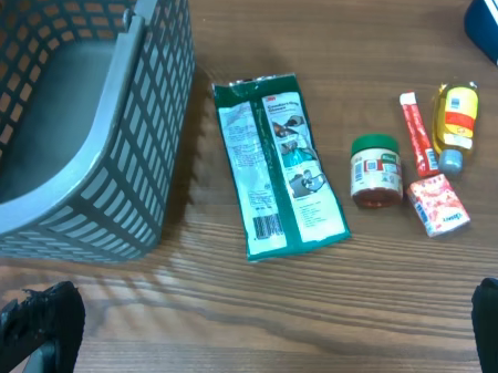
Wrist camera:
Which side of the frame, right or left, would you cut away to lose the bottle at pixel <456, 101> while keeping the barcode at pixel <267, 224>?
=> Right.
Suppose a gap were cut just big enough for the teal packet at pixel <289, 205> to drop through. Could the bottle at pixel <456, 101> be dropped through it?
=> Yes.
Should I tell someone to clear more table space for the teal packet at pixel <289, 205> than for the bottle at pixel <456, 101>?
=> Yes.
Suppose the wrist-camera picture is spun 180 degrees. Of the barcode or the bottle at pixel <456, 101>, which ends up closer to the image's bottom?
=> The bottle.
If the bottle at pixel <456, 101> and the teal packet at pixel <289, 205> were accidentally swapped, on which side of the teal packet at pixel <289, 205> would the bottle at pixel <456, 101> then be, left or right?
=> Left.
To drag a selection box from the center of the bottle at pixel <456, 101> to the center of the teal packet at pixel <289, 205> in top-origin pixel coordinates, would the y displacement be positive or negative?
=> Positive.
